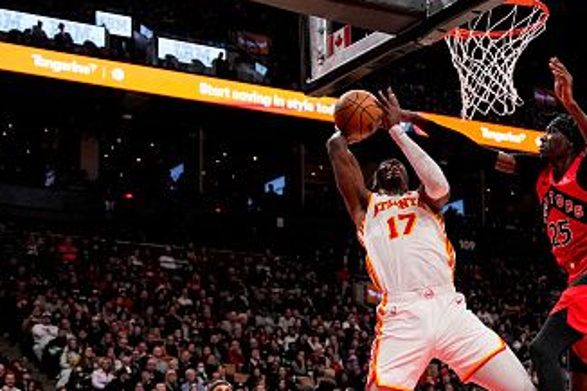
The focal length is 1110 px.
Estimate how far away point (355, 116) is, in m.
5.605
